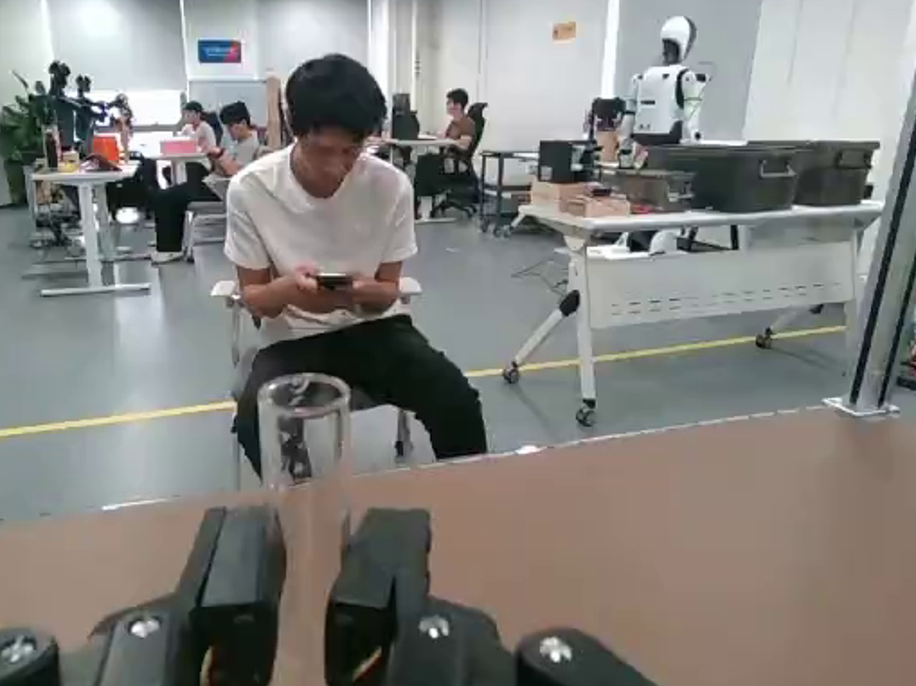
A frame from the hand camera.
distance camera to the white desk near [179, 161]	5346 millimetres
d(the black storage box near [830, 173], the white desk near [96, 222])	3944 millimetres
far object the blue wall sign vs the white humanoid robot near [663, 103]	the blue wall sign
